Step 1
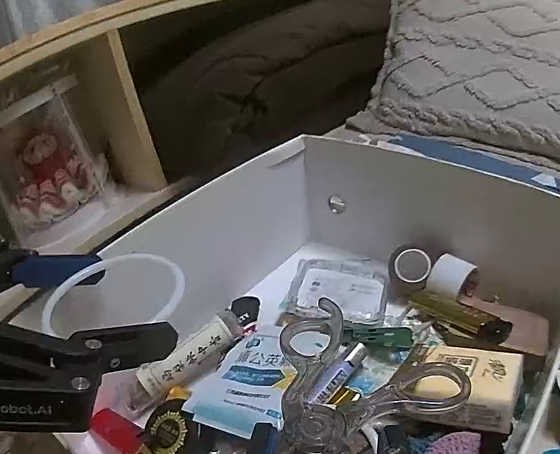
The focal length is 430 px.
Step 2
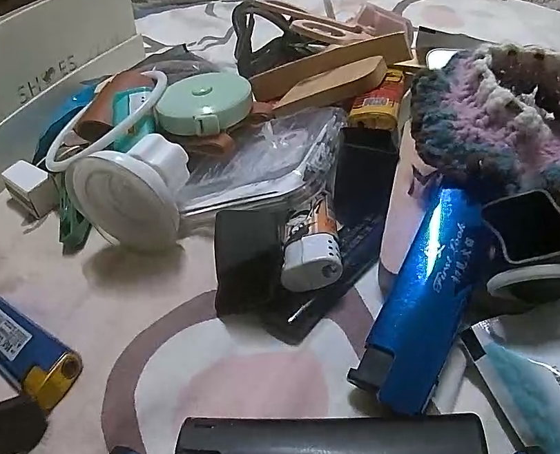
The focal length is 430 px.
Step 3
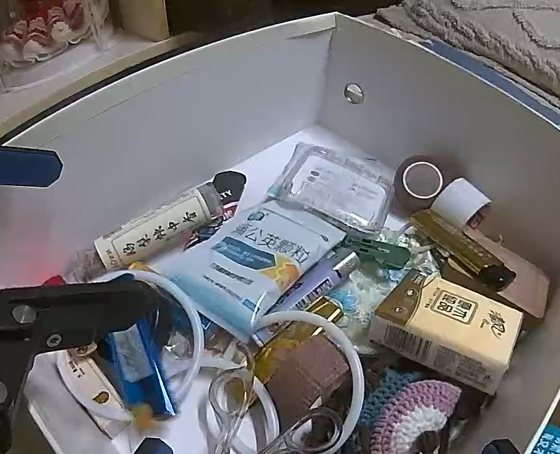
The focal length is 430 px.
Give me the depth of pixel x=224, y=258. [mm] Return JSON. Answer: {"answer_mm": 243}
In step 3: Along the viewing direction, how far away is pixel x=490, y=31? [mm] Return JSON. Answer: {"answer_mm": 536}
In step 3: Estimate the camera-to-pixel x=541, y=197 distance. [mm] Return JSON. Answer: {"answer_mm": 255}
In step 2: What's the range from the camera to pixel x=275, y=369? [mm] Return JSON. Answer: {"answer_mm": 117}
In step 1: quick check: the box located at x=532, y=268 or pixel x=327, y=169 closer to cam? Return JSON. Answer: {"answer": "box located at x=532, y=268"}
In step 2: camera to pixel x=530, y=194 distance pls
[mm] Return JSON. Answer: {"answer_mm": 100}
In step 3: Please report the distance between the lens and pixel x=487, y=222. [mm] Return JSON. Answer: {"answer_mm": 299}
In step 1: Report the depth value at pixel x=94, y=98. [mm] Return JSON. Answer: {"answer_mm": 567}
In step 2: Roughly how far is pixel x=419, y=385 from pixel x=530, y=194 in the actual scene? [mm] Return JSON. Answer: {"answer_mm": 59}
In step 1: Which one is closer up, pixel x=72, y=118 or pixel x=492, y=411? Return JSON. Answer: {"answer": "pixel x=492, y=411"}
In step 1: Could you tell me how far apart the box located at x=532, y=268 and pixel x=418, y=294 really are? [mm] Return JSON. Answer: {"answer_mm": 93}
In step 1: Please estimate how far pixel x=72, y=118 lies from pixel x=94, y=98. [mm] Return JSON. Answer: {"answer_mm": 57}
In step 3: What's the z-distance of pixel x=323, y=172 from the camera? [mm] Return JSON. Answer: {"answer_mm": 310}
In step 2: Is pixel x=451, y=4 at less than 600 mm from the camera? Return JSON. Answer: {"answer": true}
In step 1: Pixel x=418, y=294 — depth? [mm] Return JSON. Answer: {"answer_mm": 309}
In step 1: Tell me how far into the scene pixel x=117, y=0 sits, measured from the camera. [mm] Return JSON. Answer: {"answer_mm": 746}
